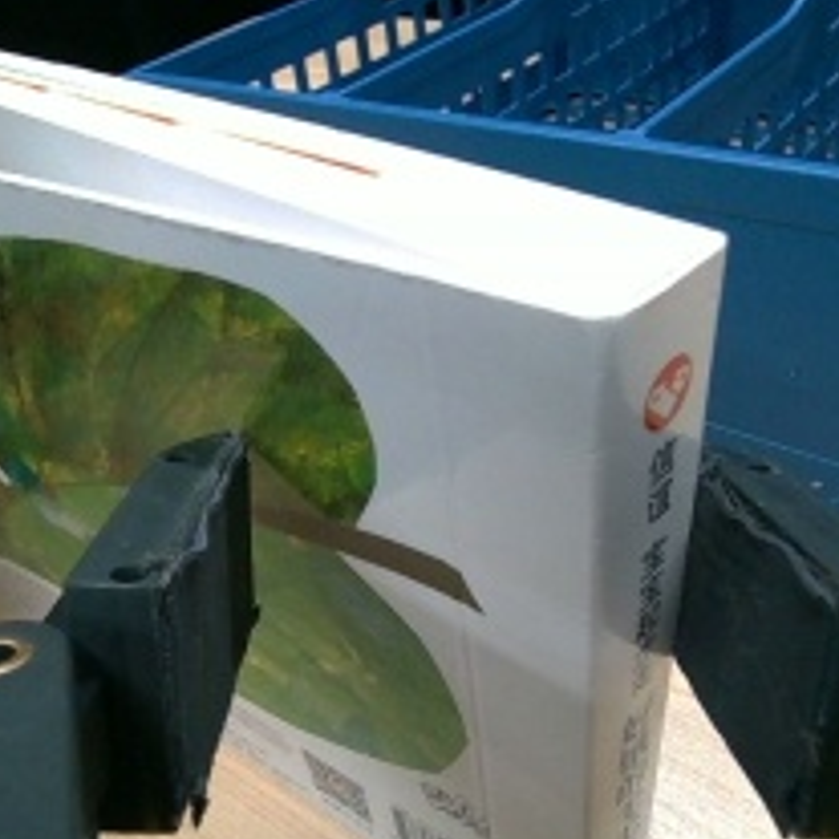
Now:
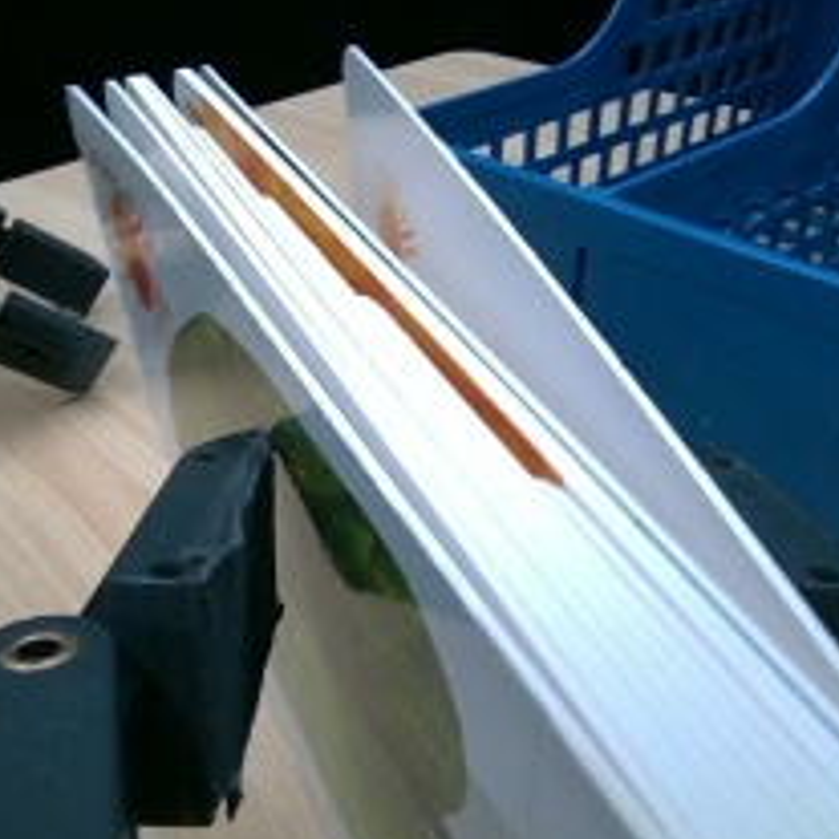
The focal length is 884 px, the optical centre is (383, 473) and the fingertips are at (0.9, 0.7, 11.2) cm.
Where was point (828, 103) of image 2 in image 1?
out of view
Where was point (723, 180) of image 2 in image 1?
[463, 73]
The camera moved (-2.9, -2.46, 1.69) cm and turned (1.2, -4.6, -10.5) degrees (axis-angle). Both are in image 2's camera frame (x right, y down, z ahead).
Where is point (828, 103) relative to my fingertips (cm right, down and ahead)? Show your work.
Match in image 1: out of view, so can't triangulate
Estimated depth ≈ 26.1 cm
Right of the camera ≈ 13.3 cm
Down from the camera ≈ -11.0 cm
From the fingertips = (right, down, depth) − fingertips = (13.3, -11.0, 26.1) − (0.9, 0.7, 11.2) = (12.4, -11.7, 14.9) cm
Would closing now pinch that exact spot? no
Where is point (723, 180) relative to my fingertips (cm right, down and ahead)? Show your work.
Match in image 1: (463, 73)
Lens distortion: small
With the camera's turn undone = (463, 73) rotated by (-1.2, 4.6, 10.5) degrees = (604, 117)
Disparity in x = 604 − 723 = -119 px
Pixels from centre = 604 − 383 = 221 px
Depth = (focal length × move right − pixels from centre × move ahead) ÷ disparity = (884 × (-2.9) − 221 × 1.69) ÷ (-119) = (-2563.6 − 373.49) ÷ (-119) = -2937.09 ÷ (-119) = 24.7 cm
Right of the camera = (x − centre x) × depth ÷ focal length = (723 − 383) × 24.7 ÷ 884 = 9.5 cm
Down from the camera = (y − centre y) × depth ÷ focal length = (180 − 473) × 24.7 ÷ 884 = -8.2 cm
From the fingertips = (right, down, depth) − fingertips = (9.5, -8.2, 24.7) − (0.9, 0.7, 11.2) = (8.6, -8.9, 13.5) cm
Would closing now pinch that exact spot? no
